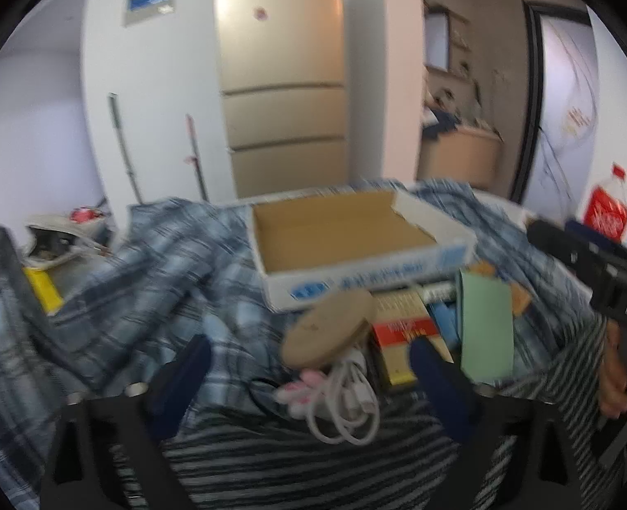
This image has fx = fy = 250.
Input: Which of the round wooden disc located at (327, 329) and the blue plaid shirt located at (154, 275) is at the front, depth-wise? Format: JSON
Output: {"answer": "round wooden disc"}
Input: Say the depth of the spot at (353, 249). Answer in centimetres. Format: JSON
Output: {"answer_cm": 31.7}
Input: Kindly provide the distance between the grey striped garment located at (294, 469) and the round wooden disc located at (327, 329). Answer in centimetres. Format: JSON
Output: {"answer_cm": 10.8}
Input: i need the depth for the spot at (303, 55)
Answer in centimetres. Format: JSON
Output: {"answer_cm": 79.4}
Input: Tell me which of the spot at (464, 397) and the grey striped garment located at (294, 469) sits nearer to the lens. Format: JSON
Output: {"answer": "spot at (464, 397)"}
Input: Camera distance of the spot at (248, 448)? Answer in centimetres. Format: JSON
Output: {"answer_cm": 10.3}
